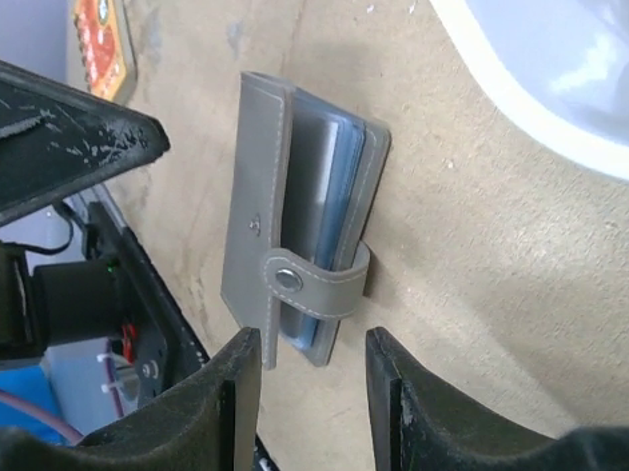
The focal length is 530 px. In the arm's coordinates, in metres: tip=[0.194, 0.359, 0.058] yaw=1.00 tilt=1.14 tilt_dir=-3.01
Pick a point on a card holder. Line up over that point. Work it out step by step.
Card holder: pixel (271, 278)
Going straight down, the gripper lands at: (427, 317)
Offset right in the picture ≈ -0.038 m
Offset up in the picture ≈ 0.013 m
Picture right, in the arm's axes = (cos(yaw), sin(yaw)) = (cos(1.00), sin(1.00)) = (0.540, 0.841)
Picture up, in the arm's axes = (-sin(yaw), cos(yaw)) = (-0.841, 0.540)
Move = offset right × picture right + offset up × picture up = -0.038 × (0.540, 0.841) + 0.013 × (-0.841, 0.540) = (-0.031, -0.025) m
Goal = tip + move = (0.194, 0.359) + (-0.031, -0.025) = (0.163, 0.334) m
Distance to move = √((-0.031)² + (-0.025)²) = 0.040 m
Lined up to begin with (within 0.02 m)? 0.040 ≥ 0.02, so no
